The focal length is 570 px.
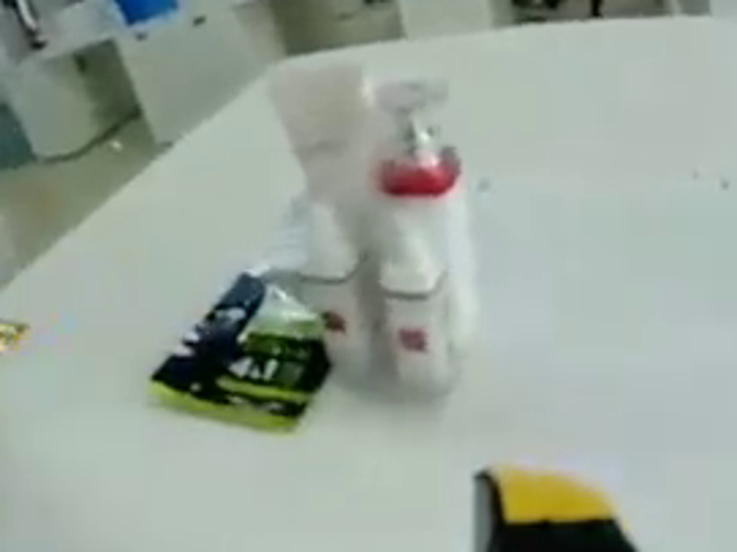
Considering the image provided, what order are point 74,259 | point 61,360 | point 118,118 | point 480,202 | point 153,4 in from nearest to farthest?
point 61,360, point 480,202, point 74,259, point 153,4, point 118,118

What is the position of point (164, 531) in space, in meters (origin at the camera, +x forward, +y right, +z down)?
(0.274, -0.102, 0.142)

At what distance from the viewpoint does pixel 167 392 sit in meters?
0.365

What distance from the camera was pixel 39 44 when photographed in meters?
3.233

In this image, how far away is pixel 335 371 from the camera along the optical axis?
0.356 m

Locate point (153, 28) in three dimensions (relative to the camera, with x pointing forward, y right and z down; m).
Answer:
(2.536, -1.036, -1.265)

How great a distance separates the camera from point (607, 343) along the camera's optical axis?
0.331m

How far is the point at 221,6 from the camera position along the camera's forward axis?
2436mm

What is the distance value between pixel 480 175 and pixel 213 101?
2504mm

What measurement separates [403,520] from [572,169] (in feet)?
1.177

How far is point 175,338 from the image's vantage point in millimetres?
416

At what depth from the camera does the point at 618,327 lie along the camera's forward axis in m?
0.339

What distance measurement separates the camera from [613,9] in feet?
9.207

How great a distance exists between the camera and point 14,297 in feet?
1.696

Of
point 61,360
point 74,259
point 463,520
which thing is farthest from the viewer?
point 74,259

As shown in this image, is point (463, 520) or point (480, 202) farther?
point (480, 202)

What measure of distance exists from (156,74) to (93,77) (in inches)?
39.85

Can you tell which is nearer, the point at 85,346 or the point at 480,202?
the point at 85,346

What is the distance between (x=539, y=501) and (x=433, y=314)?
0.192 metres

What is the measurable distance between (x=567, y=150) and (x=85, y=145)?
3.618 meters

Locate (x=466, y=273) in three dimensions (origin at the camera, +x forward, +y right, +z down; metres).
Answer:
(0.314, 0.055, -0.001)

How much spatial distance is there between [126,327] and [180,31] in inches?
99.38
